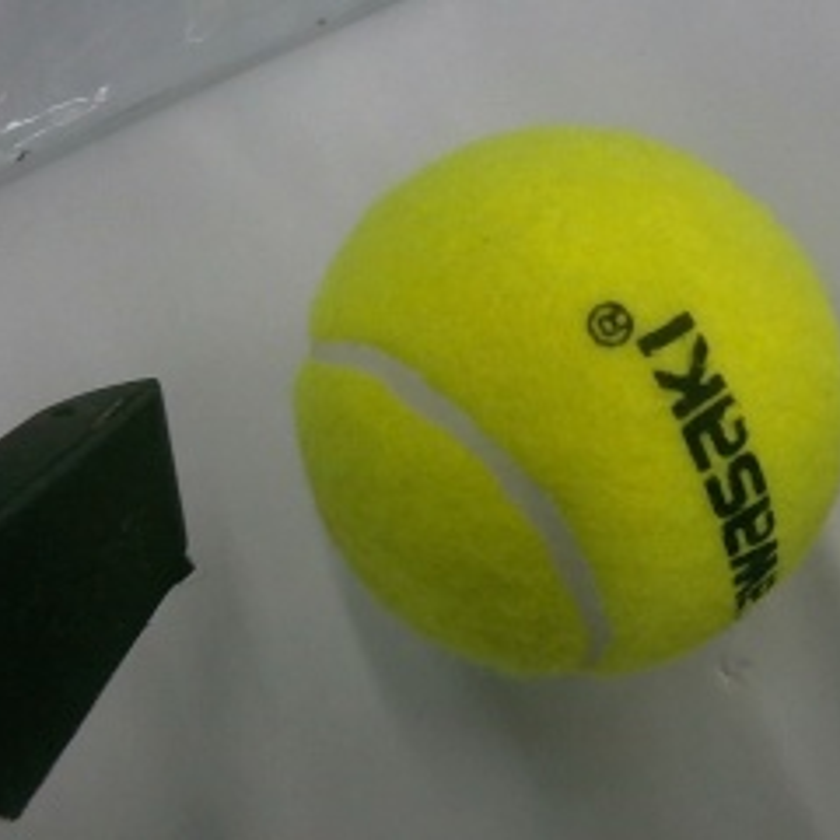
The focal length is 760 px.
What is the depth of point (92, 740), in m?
0.124
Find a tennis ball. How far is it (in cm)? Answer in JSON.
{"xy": [568, 400], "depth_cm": 7.0}
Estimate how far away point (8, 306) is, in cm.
14.2
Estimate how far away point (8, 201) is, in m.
0.147
